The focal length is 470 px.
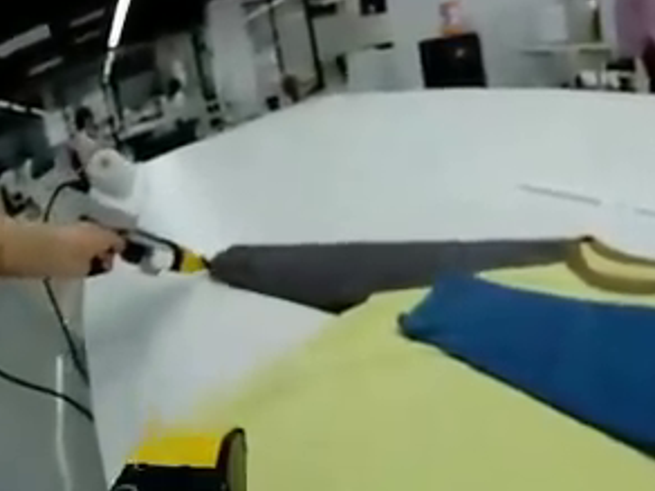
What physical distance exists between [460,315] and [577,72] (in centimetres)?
285.7

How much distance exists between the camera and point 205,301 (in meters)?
0.566

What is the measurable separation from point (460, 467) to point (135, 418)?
30.0 centimetres

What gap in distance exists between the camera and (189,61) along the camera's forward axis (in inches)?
197.51

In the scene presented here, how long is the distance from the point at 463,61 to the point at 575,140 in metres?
2.157

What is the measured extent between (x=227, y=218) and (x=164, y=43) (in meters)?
4.882

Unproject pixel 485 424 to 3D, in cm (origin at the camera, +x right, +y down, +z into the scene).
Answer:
(9.1, 11.3, 26.9)

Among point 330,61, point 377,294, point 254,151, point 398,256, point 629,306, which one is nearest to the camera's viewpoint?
point 629,306

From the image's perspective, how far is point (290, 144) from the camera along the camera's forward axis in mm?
1239

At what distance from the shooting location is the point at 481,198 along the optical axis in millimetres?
579

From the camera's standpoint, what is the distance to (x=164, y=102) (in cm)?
501.9

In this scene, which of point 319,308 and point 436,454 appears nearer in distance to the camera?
point 436,454

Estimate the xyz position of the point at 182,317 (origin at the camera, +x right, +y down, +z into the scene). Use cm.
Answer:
(-17.8, 8.3, 54.9)

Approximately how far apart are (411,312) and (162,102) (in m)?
5.284

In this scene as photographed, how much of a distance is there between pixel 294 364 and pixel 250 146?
3.580 ft

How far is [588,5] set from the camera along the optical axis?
214.5 cm

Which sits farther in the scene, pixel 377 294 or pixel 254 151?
pixel 254 151

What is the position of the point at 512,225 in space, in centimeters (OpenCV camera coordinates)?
(20.2, -2.2, 49.3)

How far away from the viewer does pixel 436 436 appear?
276mm

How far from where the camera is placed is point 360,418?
313 mm

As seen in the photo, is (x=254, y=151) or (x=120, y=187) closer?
(x=120, y=187)

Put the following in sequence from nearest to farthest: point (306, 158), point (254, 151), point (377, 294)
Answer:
point (377, 294) → point (306, 158) → point (254, 151)

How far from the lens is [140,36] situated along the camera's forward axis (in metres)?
4.704
